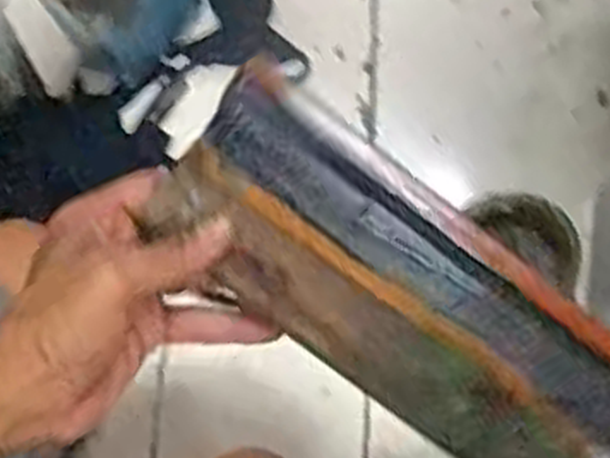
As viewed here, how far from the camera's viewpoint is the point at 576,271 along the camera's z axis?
0.74 m

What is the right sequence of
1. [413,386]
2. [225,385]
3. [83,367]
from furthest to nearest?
[225,385]
[413,386]
[83,367]

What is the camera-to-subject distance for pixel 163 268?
17.16 inches

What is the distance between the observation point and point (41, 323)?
1.384 ft

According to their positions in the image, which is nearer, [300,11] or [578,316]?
[578,316]

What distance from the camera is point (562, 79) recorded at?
80.1 centimetres

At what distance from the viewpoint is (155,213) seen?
44.9 centimetres

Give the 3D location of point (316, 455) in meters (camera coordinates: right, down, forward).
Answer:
(0.008, 0.159, 0.750)

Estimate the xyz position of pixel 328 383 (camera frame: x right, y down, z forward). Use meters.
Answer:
(0.017, 0.109, 0.751)

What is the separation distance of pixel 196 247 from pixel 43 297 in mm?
65

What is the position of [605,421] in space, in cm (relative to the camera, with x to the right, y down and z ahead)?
(13.5, 8.6, 47.5)

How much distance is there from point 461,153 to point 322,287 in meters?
0.37

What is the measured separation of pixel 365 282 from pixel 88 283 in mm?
119

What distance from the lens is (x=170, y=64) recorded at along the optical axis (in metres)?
0.79

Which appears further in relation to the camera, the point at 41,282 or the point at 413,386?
the point at 413,386

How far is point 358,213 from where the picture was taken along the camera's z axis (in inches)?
17.64

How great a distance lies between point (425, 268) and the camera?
45.7cm

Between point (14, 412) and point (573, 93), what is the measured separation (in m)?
0.53

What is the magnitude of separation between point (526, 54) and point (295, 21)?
0.18m

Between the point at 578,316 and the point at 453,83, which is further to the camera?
the point at 453,83

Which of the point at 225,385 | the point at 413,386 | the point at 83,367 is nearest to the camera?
the point at 83,367

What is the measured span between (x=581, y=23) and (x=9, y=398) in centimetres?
56.0

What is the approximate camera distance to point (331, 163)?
451mm
